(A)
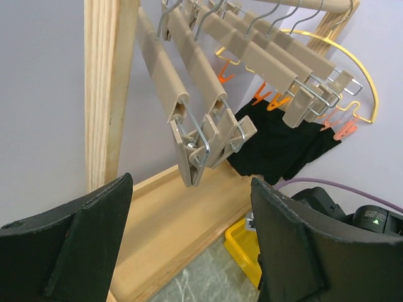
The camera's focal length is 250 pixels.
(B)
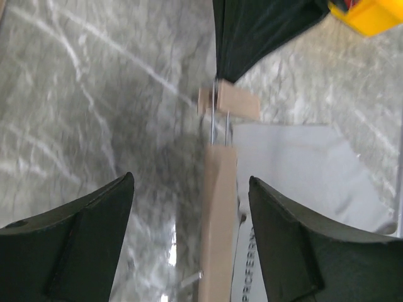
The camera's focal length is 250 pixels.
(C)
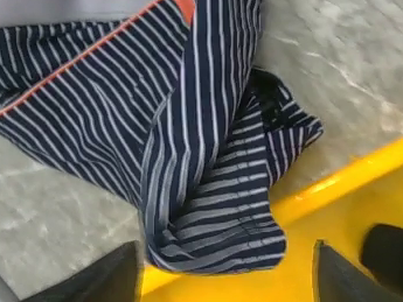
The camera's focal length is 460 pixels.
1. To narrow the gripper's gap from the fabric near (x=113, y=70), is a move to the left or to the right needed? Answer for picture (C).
Left
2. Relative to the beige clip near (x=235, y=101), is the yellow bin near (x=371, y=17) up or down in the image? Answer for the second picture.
Up
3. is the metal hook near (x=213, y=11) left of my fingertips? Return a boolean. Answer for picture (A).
False
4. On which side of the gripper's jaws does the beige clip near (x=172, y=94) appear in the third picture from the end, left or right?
Left
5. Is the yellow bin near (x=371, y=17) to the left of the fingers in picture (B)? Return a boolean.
False
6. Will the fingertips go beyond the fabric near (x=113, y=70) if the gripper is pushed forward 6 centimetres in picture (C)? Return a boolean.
False
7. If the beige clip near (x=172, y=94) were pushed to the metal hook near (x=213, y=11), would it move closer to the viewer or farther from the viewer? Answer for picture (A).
Farther
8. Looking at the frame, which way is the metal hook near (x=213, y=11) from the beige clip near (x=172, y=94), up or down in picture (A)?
Up
